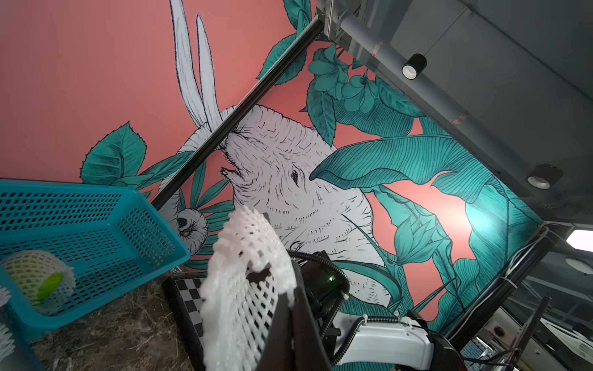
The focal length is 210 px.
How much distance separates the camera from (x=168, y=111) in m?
0.580

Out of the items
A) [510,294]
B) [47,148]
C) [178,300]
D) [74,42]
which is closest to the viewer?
[74,42]

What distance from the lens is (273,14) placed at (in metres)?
0.634

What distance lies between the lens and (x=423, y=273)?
0.690 m

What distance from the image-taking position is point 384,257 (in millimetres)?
705

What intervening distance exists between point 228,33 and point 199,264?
718mm

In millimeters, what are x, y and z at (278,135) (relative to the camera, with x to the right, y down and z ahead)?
(-48, -159, 795)

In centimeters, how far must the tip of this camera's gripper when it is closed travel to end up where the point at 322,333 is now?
23.4

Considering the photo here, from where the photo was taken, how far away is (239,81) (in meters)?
0.719

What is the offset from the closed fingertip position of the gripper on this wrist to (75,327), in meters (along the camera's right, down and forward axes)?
(-0.385, 0.196, 0.274)

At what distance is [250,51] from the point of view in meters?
0.663

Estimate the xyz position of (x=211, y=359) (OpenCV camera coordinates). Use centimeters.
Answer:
(-3.4, 7.1, 8.9)

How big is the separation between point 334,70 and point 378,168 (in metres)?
0.387

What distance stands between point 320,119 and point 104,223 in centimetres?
72.9

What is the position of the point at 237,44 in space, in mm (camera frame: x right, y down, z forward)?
(-156, -370, 607)

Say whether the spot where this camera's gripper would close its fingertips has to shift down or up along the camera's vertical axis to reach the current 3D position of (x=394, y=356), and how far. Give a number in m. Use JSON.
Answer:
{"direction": "down", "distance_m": 0.233}

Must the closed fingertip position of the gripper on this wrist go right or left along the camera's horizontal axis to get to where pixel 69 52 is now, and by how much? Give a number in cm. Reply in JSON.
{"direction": "left", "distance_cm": 37.2}

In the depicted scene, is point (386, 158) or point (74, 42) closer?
point (74, 42)

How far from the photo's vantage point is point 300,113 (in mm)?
792

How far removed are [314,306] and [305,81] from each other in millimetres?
733

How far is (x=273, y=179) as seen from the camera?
0.779 meters

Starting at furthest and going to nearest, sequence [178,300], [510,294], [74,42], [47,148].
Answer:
1. [510,294]
2. [178,300]
3. [47,148]
4. [74,42]

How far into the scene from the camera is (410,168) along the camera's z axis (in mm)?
719

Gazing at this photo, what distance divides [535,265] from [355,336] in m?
0.723

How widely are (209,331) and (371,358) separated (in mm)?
385

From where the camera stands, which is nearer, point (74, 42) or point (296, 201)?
point (74, 42)
